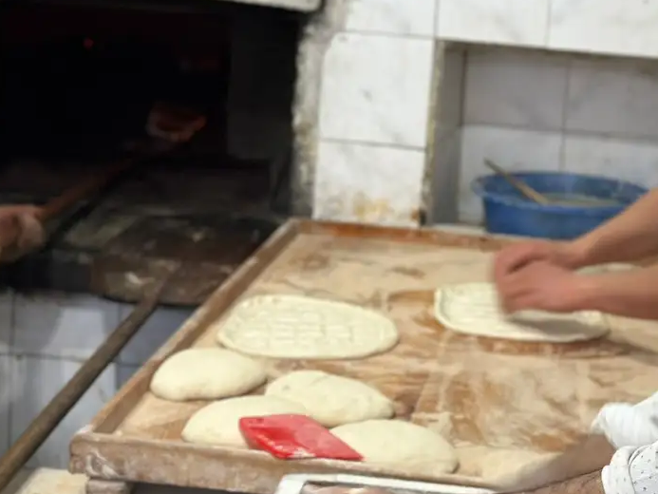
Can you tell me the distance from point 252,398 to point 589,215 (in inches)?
46.2

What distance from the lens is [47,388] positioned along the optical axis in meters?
3.02

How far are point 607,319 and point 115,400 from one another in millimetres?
1057

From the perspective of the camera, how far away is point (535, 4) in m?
2.65

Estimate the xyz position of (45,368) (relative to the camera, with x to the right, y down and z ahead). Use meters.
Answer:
(-0.74, 0.31, 3.01)

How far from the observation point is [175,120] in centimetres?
339

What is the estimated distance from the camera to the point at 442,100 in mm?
2837

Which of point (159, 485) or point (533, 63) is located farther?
point (533, 63)

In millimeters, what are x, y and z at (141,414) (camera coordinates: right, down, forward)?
(-297, 265, 1834)

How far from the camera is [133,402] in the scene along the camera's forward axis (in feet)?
6.10

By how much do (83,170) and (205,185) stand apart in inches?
14.0

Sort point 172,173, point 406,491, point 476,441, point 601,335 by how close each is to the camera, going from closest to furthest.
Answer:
point 406,491 → point 476,441 → point 601,335 → point 172,173

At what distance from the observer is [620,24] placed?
8.61 feet

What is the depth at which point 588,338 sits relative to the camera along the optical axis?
2.22 m

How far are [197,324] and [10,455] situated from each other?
1.50 feet

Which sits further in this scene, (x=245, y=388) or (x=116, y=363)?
(x=116, y=363)

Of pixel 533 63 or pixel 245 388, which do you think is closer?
pixel 245 388

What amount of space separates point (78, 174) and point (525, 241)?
52.9 inches

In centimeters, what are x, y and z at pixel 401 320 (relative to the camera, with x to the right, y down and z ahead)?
(15, 15, 230)

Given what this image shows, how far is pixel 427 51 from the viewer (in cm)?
273

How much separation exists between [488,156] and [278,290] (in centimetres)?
92

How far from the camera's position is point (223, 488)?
65.8 inches

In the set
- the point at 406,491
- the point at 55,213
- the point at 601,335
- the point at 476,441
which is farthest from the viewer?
the point at 55,213
